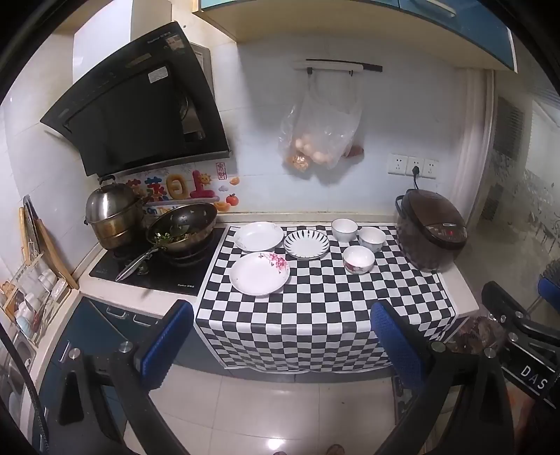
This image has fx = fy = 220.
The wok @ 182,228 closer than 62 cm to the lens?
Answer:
No
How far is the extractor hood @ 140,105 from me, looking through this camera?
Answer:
47.9 cm
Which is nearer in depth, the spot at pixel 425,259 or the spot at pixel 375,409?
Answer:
The spot at pixel 425,259
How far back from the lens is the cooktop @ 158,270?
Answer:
74.0 cm
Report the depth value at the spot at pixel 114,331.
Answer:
76.6 cm
